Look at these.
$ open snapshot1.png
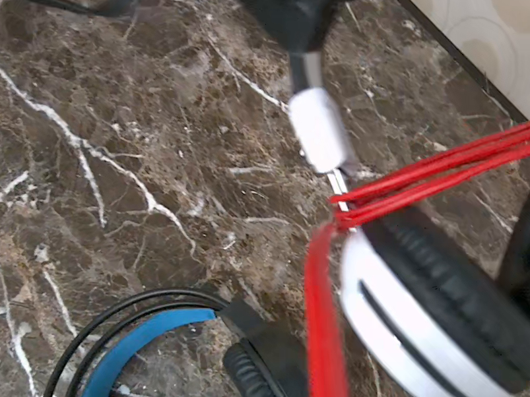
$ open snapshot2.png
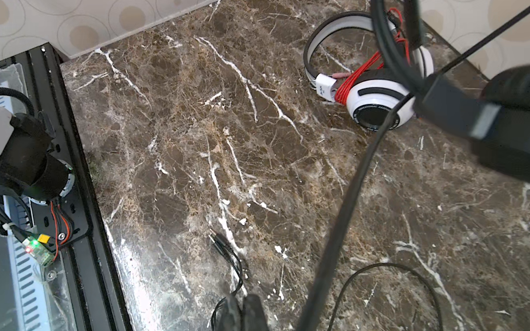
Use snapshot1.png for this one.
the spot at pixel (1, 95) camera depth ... 49cm
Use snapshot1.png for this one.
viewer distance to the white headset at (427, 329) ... 15cm
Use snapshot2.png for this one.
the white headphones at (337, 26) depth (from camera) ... 52cm
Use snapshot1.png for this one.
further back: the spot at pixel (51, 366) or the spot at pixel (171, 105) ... the spot at pixel (171, 105)
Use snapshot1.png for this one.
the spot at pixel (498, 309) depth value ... 14cm
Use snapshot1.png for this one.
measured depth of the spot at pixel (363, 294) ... 17cm
